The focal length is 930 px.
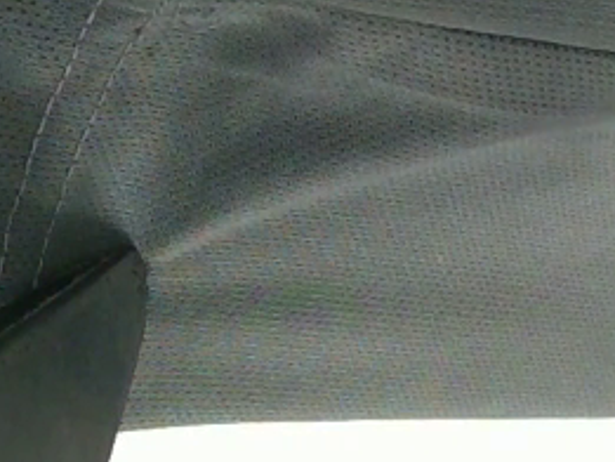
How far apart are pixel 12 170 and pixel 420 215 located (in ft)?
0.22

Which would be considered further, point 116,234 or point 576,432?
point 576,432

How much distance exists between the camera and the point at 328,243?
0.16 metres

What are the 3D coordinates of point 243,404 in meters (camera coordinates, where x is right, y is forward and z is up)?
(-0.011, 0.171, -0.031)

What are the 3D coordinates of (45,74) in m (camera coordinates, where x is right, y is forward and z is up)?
(-0.033, 0.122, 0.020)

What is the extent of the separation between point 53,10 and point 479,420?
0.409ft

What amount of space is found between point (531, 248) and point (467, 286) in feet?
0.05

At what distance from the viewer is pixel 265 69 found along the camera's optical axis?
0.13 metres

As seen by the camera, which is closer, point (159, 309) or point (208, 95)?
point (208, 95)

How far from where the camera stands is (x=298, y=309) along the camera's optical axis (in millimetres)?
164

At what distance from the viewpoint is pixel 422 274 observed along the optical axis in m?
0.17

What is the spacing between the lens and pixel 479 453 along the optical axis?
0.21 metres

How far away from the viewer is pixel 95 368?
135 mm

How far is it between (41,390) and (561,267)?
0.10 metres

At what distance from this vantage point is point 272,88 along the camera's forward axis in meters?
0.14

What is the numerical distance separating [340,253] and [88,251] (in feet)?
0.14

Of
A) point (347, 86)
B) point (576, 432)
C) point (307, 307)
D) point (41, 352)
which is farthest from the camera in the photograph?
point (576, 432)

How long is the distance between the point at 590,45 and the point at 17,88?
8.5 cm

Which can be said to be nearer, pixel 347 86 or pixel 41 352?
pixel 41 352

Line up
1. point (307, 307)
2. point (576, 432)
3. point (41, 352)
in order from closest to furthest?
point (41, 352), point (307, 307), point (576, 432)

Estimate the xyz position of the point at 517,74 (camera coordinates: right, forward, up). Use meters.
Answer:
(0.033, 0.142, 0.025)

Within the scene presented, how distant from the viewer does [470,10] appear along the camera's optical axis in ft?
0.43

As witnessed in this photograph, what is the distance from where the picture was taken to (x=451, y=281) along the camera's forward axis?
172mm
